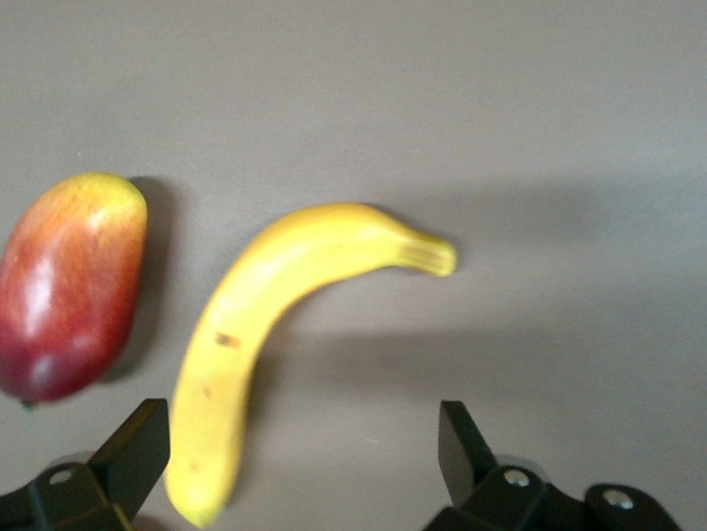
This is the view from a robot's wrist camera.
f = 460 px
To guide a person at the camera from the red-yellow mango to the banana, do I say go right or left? Right
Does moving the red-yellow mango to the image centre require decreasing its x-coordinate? No
